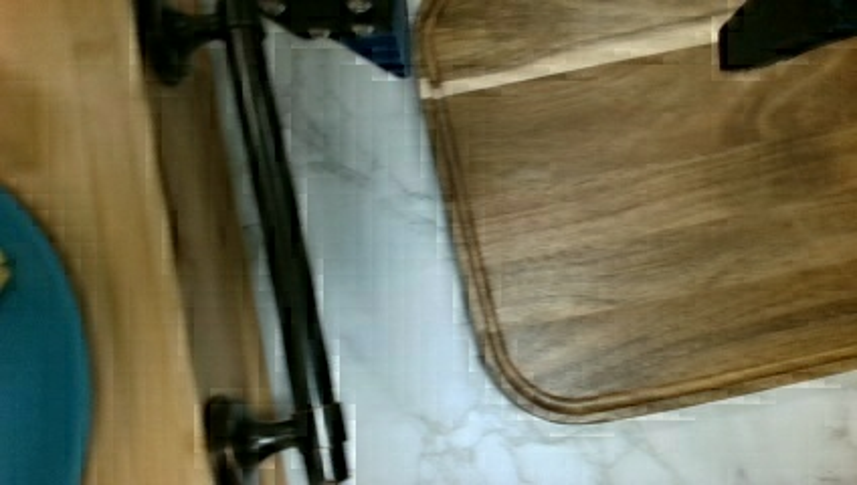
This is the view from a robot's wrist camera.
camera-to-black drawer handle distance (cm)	29.0
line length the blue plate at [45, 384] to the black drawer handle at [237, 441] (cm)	8.3
